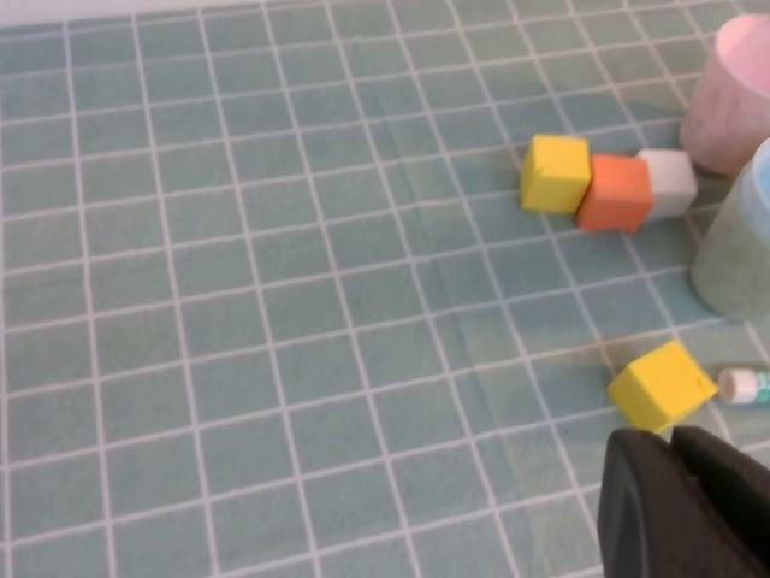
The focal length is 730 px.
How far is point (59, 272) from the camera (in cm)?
43.7
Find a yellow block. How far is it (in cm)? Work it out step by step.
Location: (662, 385)
Opposite edges: (624, 416), (694, 361)
Span in the image = sqrt((694 - 624)^2 + (416 - 361)^2) = 89 px
Real span: about 4.8 cm
Distance = focal length * real span / span in the image = 730 * 4.8 / 89 = 39.4 cm
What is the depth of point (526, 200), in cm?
48.0
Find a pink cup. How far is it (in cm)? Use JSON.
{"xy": [726, 125], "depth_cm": 47.4}
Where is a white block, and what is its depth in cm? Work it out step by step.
Location: (671, 175)
Opposite edges: (664, 149), (673, 216)
Span in the image = sqrt((673 - 664)^2 + (216 - 149)^2) = 68 px
Real span: about 4.4 cm
Distance = focal length * real span / span in the image = 730 * 4.4 / 68 = 47.2 cm
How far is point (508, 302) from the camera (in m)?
0.450
